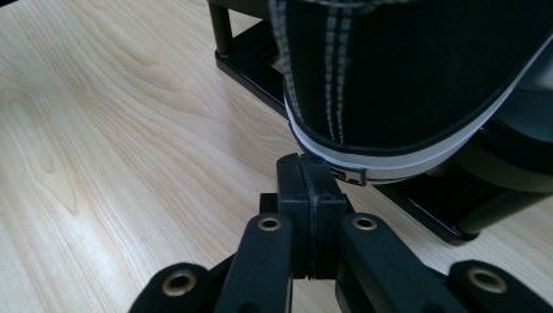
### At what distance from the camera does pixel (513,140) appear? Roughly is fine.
11 cm

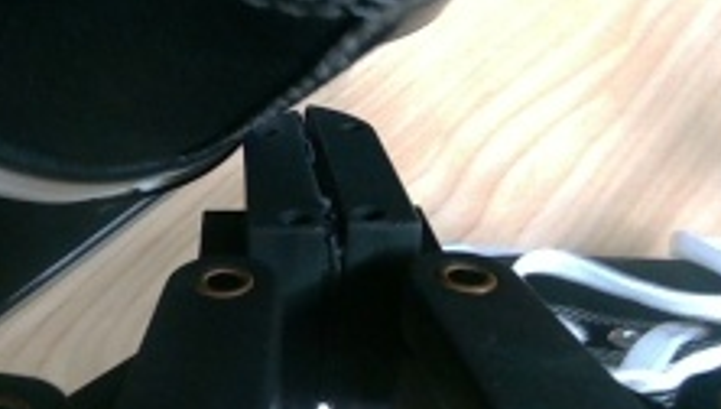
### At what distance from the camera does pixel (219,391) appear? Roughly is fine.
6 cm

